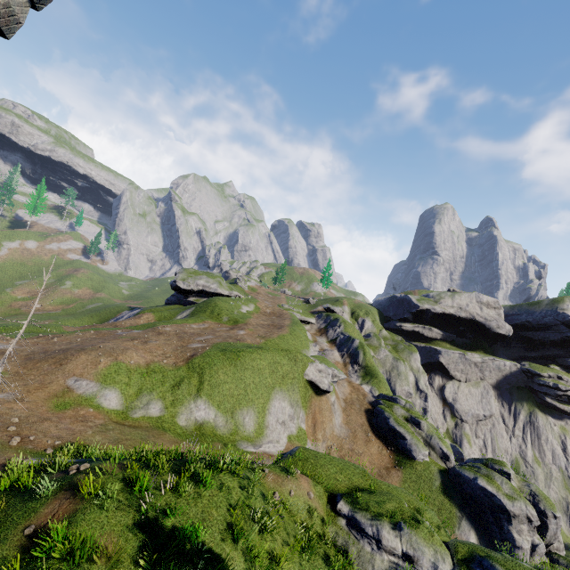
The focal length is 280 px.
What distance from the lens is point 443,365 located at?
56375mm

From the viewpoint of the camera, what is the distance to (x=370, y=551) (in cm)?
1298

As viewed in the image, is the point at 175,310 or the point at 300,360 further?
the point at 175,310

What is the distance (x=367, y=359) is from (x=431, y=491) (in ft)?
58.9

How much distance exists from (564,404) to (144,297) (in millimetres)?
95492

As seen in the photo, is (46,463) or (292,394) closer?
(46,463)

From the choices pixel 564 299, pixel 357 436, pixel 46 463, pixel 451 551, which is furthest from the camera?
pixel 564 299

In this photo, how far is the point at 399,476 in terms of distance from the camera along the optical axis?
2509 centimetres

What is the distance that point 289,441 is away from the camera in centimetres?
2467

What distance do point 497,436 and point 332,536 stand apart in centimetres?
5498

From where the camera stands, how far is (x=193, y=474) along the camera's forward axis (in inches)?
435

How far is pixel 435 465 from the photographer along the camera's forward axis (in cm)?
2592

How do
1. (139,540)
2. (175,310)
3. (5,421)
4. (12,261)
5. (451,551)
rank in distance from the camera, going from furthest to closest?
(12,261) > (175,310) > (5,421) > (451,551) > (139,540)

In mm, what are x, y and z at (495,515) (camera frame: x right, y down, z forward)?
(16167, 17671, 21875)

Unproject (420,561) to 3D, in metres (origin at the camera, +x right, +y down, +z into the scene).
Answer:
(5.99, 12.19, 12.56)

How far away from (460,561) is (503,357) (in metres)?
65.6

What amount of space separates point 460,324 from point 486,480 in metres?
43.9

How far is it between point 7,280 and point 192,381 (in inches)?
2886

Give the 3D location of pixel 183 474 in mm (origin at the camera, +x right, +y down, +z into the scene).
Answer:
(-3874, 7253, 10922)

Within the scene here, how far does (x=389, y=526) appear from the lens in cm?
1340

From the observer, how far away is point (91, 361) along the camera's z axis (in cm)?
2180

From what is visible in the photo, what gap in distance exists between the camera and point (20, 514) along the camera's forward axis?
8898mm
